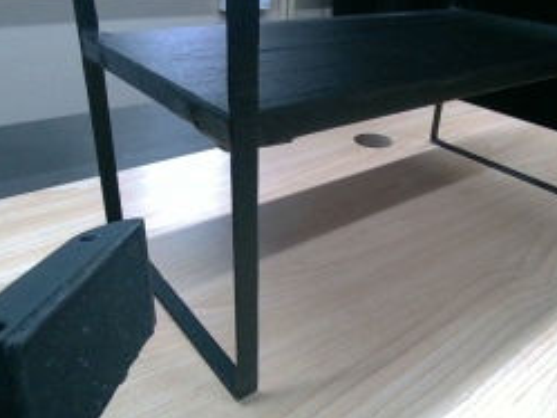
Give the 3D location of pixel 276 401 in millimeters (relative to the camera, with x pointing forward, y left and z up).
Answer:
(261, 1, -103)

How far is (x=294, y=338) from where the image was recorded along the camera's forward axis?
11.91 inches

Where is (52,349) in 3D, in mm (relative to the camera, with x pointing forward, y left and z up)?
(69, 31, -19)

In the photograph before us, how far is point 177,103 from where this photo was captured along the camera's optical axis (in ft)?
0.716

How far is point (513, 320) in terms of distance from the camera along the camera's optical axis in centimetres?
31.4

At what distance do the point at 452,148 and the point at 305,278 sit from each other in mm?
330

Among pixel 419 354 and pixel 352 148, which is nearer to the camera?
pixel 419 354

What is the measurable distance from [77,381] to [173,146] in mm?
1964

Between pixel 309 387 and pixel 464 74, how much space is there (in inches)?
8.14

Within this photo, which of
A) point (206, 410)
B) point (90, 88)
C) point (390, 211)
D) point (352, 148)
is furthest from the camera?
point (352, 148)

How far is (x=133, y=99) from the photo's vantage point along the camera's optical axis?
67.27 inches

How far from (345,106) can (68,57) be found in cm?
144.5

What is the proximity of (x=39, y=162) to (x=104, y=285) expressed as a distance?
1743 millimetres

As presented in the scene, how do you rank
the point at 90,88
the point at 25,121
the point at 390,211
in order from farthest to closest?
the point at 25,121 > the point at 390,211 > the point at 90,88

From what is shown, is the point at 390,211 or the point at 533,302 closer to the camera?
the point at 533,302

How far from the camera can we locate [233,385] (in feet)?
0.859

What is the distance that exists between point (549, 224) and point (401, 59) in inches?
9.41

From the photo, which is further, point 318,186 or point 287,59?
point 318,186

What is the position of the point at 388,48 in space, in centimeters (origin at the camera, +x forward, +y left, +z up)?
(33.9, -7.9, 11.5)

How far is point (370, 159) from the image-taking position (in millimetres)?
559

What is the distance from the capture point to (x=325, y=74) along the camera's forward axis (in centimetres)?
25.8

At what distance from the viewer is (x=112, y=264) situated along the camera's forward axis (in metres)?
0.085

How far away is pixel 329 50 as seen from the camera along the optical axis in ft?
1.045
